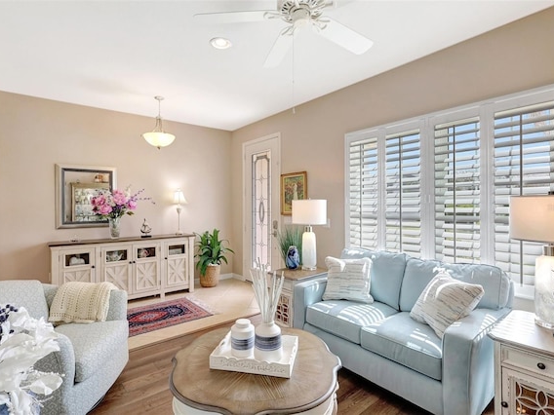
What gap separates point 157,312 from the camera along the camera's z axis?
3.80m

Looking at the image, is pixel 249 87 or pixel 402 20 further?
pixel 249 87

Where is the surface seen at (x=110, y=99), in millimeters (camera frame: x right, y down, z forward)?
(-2182, -1413, 3917)

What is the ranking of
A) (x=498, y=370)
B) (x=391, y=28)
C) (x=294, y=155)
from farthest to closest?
1. (x=294, y=155)
2. (x=391, y=28)
3. (x=498, y=370)

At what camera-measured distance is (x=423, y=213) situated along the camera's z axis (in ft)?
9.40

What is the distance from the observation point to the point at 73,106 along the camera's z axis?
4077mm

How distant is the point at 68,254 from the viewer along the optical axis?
12.3 ft

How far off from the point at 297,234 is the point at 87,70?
287cm

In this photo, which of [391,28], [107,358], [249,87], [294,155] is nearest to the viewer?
[107,358]

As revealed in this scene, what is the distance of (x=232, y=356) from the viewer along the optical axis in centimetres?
152

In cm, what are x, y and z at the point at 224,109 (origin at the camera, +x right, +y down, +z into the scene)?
(-76, -142, 438)

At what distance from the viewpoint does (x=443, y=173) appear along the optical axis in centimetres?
274

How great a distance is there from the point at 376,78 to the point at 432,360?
2.70 meters

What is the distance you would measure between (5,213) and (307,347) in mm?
4034

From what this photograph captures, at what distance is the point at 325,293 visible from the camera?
111 inches

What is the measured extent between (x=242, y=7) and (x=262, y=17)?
446mm

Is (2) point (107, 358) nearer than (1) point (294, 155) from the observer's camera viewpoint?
Yes

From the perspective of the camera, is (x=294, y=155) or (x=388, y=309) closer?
(x=388, y=309)

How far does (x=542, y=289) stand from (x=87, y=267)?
448cm

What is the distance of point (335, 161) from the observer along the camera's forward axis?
12.2 ft

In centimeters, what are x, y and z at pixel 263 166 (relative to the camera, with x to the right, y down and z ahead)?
(-22, -68, 495)

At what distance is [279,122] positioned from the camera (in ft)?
14.9

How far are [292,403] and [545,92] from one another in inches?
104
